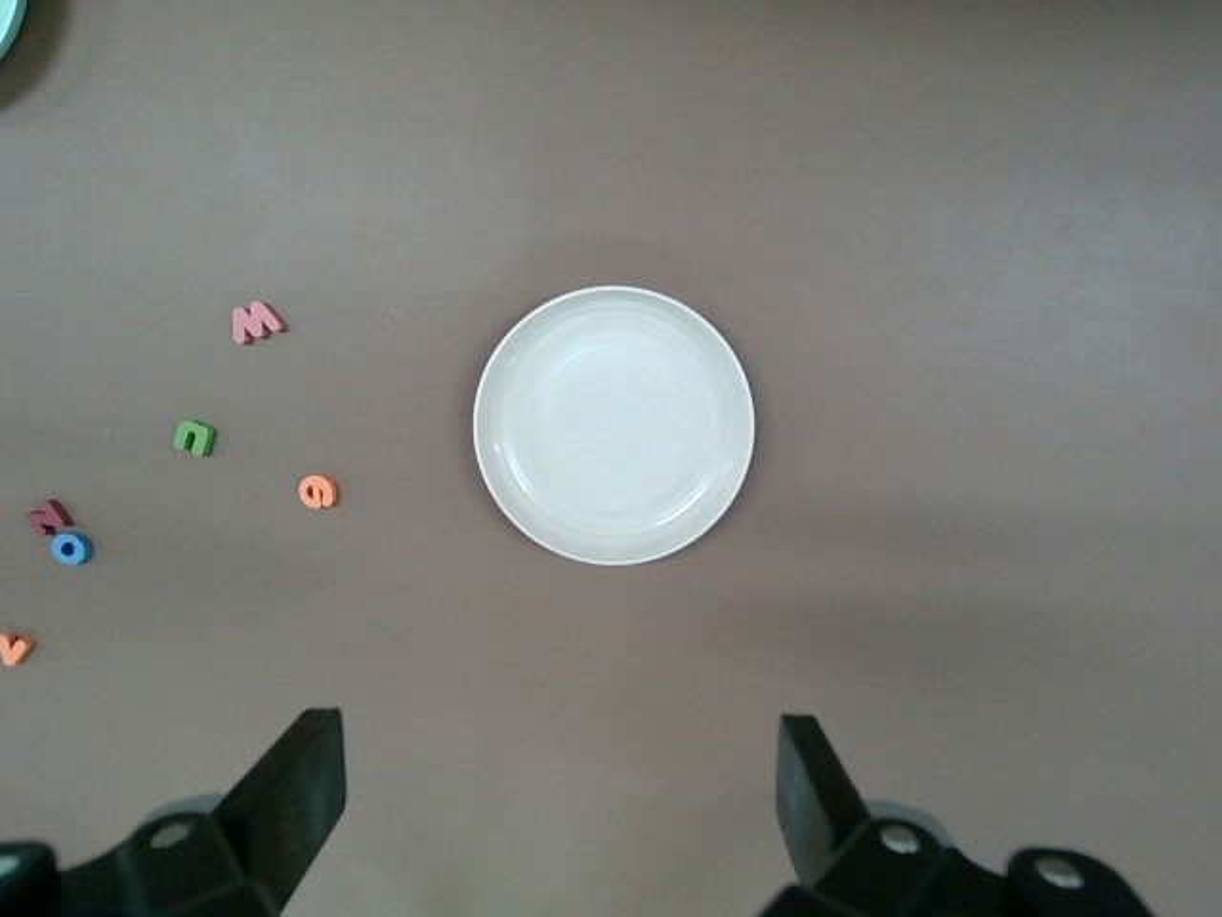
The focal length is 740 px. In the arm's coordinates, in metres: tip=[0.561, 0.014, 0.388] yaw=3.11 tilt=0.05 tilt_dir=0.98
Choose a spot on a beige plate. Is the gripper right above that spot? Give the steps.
Beige plate: at (615, 425)
Spot straight below the gripper: (610, 459)
Offset right in the picture ≈ 0.004 m
Offset up in the picture ≈ 0.025 m
Picture right, in the arm's axes = (cos(yaw), sin(yaw)) = (cos(3.11), sin(3.11)) = (-1.000, 0.032)
Picture up, in the arm's axes = (-sin(yaw), cos(yaw)) = (-0.032, -1.000)
Move = offset right * picture right + offset up * picture up = 0.004 * (-1.000, 0.032) + 0.025 * (-0.032, -1.000) = (-0.005, -0.025) m
Target = tip + move = (0.561, 0.014) + (-0.005, -0.025) = (0.556, -0.011) m
Length of the move = sqrt((-0.005)^2 + (-0.025)^2) = 0.025 m
Lined up (within 0.02 m)? 0.025 >= 0.02, so no
